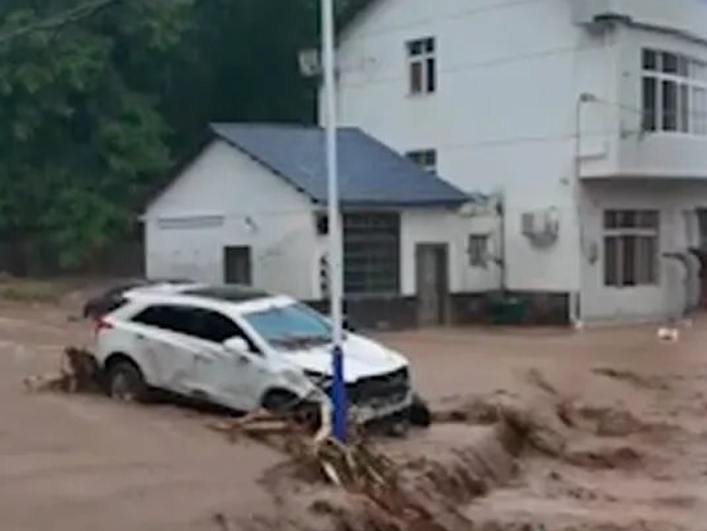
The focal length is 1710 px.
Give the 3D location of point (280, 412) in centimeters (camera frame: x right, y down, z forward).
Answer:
(-78, 156, 1819)

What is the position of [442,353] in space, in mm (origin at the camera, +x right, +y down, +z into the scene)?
(1322, 1303, 25398)

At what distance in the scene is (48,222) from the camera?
3707cm

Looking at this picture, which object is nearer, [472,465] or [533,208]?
[472,465]

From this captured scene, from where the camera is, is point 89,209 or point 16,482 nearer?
point 16,482

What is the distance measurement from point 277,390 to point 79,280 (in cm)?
2010

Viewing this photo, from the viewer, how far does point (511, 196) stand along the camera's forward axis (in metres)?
29.5

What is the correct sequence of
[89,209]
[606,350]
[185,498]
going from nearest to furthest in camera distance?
[185,498] → [606,350] → [89,209]

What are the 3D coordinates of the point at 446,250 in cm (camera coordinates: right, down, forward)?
(164, -27, 3026)

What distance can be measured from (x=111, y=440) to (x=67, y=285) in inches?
793

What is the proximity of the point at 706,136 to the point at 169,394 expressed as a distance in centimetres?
1413

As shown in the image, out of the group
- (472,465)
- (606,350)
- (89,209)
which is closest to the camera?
(472,465)

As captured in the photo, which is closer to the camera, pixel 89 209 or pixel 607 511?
pixel 607 511

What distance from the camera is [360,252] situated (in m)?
29.7

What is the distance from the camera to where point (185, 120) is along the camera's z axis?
39.4 metres

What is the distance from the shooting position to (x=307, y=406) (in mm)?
17983

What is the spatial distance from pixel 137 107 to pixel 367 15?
6.70 meters

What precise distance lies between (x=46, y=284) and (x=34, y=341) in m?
10.00

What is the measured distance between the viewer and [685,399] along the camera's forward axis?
23055 millimetres

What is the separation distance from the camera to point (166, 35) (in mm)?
36145

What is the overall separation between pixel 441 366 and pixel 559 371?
1.65 m

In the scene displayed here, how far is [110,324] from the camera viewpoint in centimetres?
2027

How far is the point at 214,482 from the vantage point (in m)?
15.4
